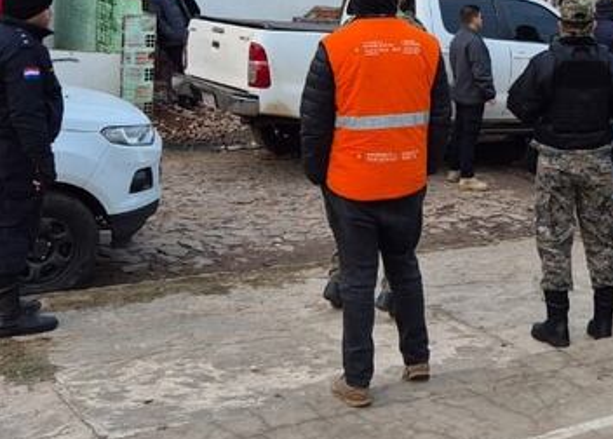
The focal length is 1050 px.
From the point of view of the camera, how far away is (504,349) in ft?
17.3

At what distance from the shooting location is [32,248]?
5.49 m

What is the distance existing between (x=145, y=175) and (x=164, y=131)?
597cm

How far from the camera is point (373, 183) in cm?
419

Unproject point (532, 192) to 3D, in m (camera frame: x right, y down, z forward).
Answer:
(2.09, -0.25, 9.67)

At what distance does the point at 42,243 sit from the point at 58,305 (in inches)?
17.8

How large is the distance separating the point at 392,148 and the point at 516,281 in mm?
2635

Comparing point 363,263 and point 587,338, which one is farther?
point 587,338

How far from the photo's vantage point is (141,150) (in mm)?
6268

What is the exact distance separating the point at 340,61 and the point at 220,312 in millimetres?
2111

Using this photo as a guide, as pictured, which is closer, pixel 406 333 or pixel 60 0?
pixel 406 333

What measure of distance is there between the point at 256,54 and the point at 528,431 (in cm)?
539

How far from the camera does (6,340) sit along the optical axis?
17.4 feet

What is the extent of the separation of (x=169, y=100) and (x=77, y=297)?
7531 millimetres

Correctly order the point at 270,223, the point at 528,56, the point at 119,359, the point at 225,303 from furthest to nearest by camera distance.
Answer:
the point at 528,56 → the point at 270,223 → the point at 225,303 → the point at 119,359

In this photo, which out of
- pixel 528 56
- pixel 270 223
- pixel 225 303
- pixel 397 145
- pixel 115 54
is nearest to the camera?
pixel 397 145

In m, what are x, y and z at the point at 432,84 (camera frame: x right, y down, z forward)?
(0.53, -0.57, 4.35)

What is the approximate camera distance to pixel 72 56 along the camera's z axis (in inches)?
486

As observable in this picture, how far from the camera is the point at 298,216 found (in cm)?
848

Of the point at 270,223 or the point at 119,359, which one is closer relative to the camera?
the point at 119,359

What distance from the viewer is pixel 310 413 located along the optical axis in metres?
4.33

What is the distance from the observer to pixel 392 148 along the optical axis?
4190mm

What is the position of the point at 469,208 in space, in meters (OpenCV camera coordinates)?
(1.39, -0.10, 8.91)
